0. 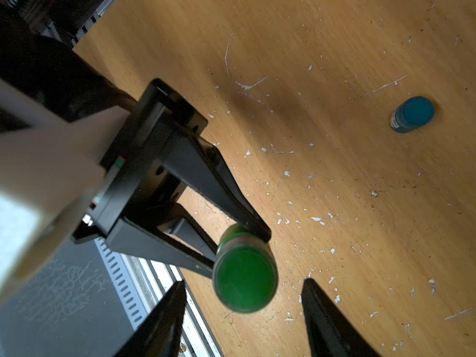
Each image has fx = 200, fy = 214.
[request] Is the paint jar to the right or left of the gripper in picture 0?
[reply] Right.
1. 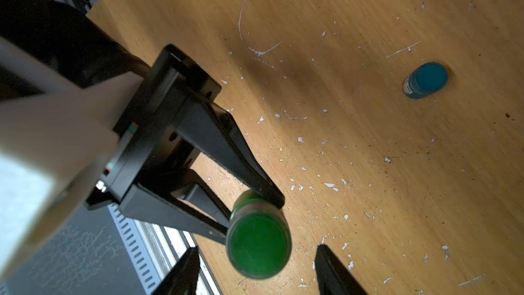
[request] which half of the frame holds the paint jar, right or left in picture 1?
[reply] Right.
